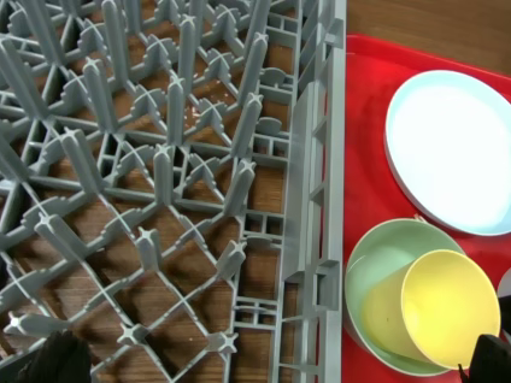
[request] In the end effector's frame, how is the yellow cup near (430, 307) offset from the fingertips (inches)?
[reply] right by 5 in, down by 5 in, forward by 7 in
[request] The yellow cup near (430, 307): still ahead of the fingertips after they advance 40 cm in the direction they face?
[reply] no
